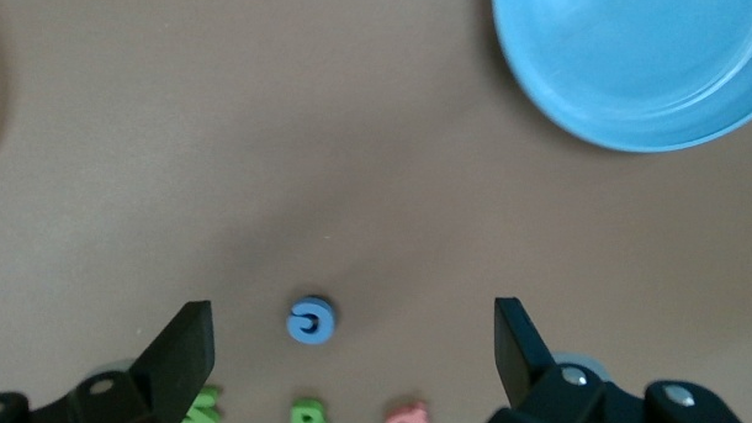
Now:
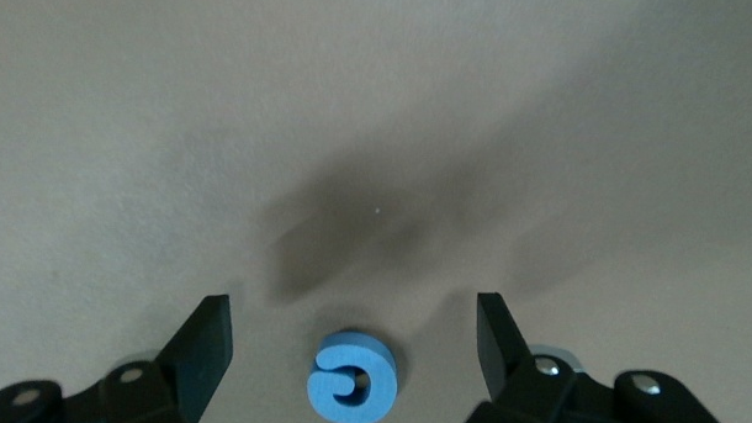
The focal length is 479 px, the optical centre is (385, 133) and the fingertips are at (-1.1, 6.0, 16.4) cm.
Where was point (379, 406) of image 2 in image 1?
[324, 334]
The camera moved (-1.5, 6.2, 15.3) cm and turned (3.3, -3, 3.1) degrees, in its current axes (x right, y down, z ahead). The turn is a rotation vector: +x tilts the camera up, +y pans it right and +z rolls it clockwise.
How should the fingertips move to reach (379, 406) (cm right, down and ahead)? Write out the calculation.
Same point in image 1: (324, 334)
Lens distortion: small
Corrected for the turn = (324, 334) rotated by (-3.3, 3, -3.1) degrees = (360, 369)
Disparity in y = 369 - 406 = -37 px
Pixels from centre = 369 - 133 = 236 px
Depth = (focal length * move down - pixels from centre * move ahead) / disparity = (479 * 6.2 - 236 * 15.3) / (-37) = (2969.8 - 3610.8) / (-37) = -641 / (-37) = 17.3 cm
Right of the camera = (x - centre x) * depth / focal length = (379 - 385) * 17.3 / 479 = -0.2 cm
Down from the camera = (y - centre y) * depth / focal length = (406 - 133) * 17.3 / 479 = 9.9 cm
Offset = (right, down, depth) - fingertips = (-0.2, 9.9, 17.3) - (-1.1, 6.0, 16.4) = (0.9, 3.9, 0.9) cm
Would closing now pinch that exact spot? no
